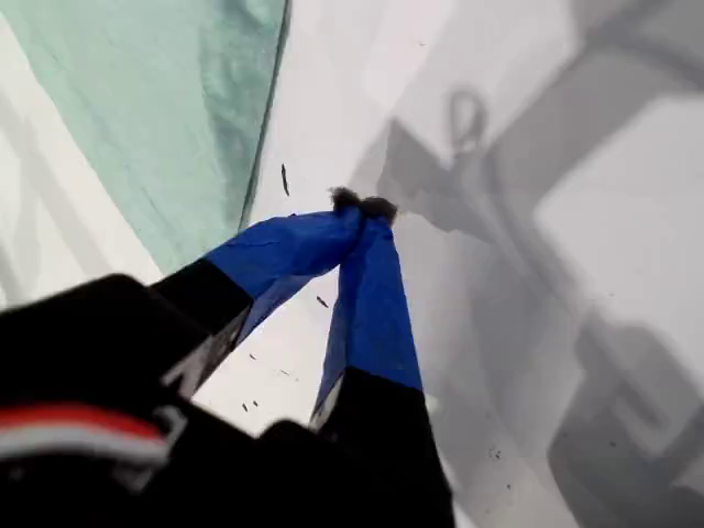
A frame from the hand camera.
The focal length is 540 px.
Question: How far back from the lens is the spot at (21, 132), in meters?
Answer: It's about 0.304 meters away.

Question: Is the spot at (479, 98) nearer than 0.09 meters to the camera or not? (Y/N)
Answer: N

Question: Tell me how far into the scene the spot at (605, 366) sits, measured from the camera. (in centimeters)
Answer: Roughly 13.7 centimeters.

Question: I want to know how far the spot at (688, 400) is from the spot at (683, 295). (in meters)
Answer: Roughly 0.028 meters in a straight line.

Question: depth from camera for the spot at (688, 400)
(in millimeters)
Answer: That's 128 millimeters.

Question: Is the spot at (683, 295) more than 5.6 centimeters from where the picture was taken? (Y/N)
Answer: Y

